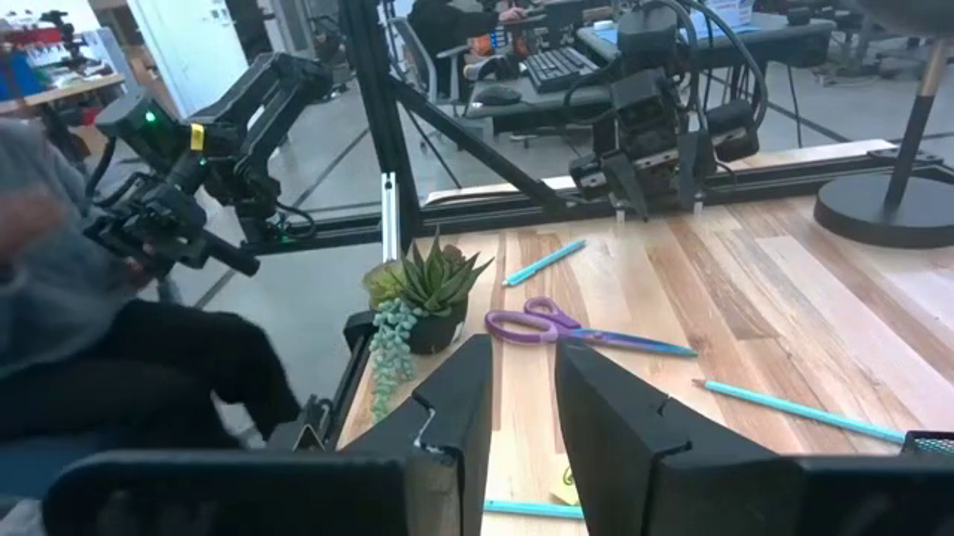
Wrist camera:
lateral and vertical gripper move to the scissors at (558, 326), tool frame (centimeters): 7 to the right and 17 down
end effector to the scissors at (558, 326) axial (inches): 14
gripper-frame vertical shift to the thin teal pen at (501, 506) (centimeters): 22 down
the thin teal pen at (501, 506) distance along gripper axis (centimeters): 17
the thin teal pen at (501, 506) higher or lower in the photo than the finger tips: lower
